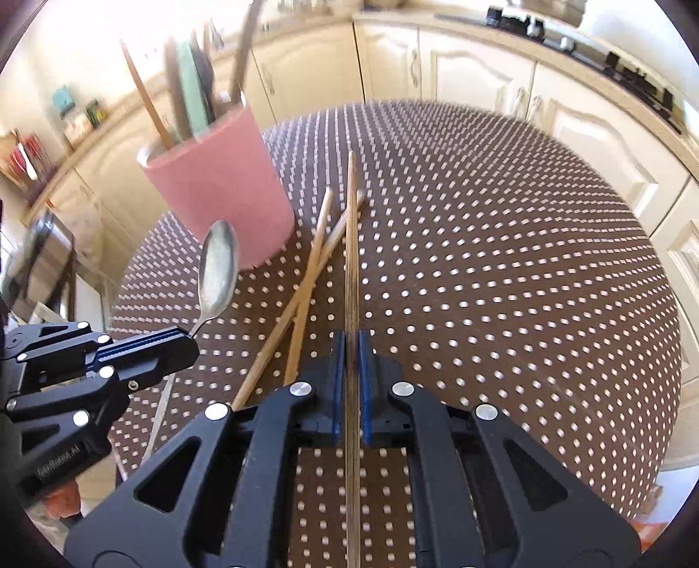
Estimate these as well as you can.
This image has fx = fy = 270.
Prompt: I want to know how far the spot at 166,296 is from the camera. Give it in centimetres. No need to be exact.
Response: Approx. 19 cm.

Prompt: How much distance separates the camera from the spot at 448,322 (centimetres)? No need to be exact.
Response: Approx. 15 cm.

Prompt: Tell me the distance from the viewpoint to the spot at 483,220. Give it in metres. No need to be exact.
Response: Approx. 0.19 m.

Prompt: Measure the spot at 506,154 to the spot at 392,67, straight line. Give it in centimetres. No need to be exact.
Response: Approx. 84 cm.

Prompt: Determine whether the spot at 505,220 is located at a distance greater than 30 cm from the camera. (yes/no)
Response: No.

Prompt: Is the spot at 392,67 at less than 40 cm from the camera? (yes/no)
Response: No.

